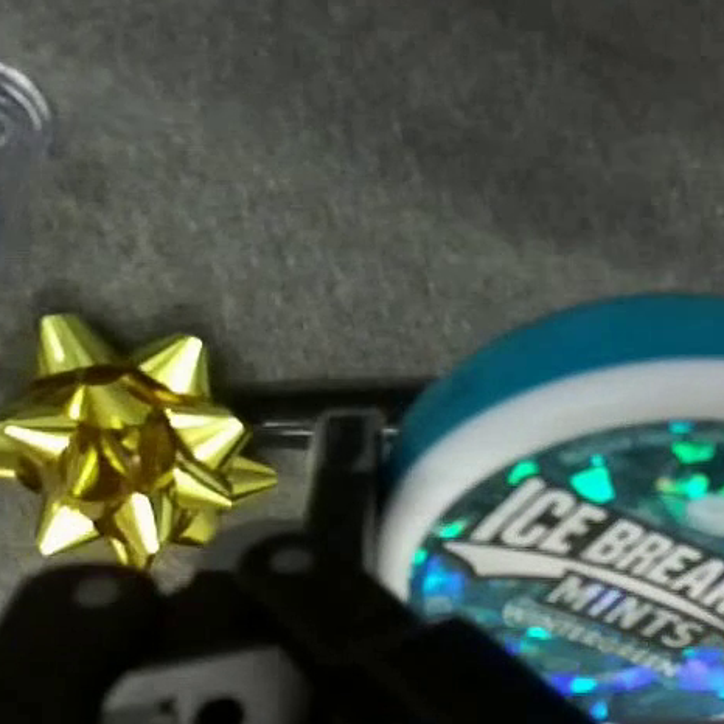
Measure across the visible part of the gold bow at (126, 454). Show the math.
Real size: about 6.3 cm
Edges: (39, 343), (199, 546)
Apparent size = sqrt((199 - 39)^2 + (546 - 343)^2) = 258 px
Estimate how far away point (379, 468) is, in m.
0.143
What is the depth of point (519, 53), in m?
0.215
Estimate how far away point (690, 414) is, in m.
0.131
